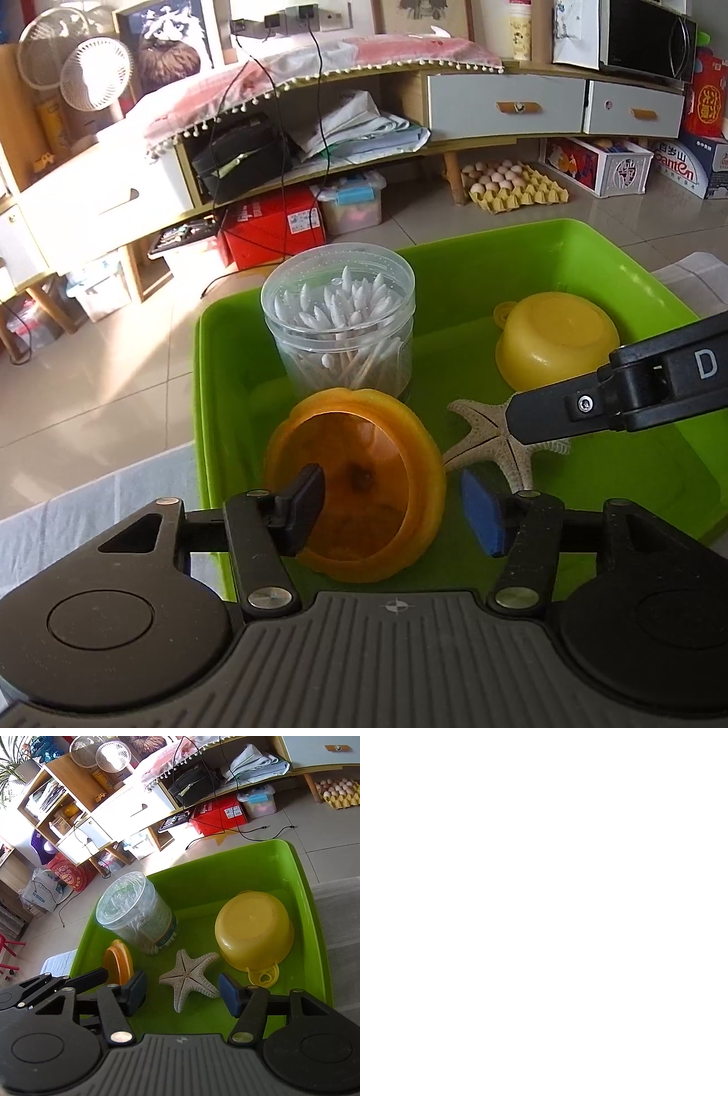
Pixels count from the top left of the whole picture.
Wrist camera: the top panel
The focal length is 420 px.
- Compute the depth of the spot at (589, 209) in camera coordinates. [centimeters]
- 101.7 centimeters
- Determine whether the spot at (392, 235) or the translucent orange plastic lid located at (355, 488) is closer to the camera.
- the translucent orange plastic lid located at (355, 488)
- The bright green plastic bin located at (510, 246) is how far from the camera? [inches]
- 9.6 inches
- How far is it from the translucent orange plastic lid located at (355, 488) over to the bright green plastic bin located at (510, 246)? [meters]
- 0.174 meters
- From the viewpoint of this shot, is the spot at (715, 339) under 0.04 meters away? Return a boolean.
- false
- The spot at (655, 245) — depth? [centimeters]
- 88.3 centimeters
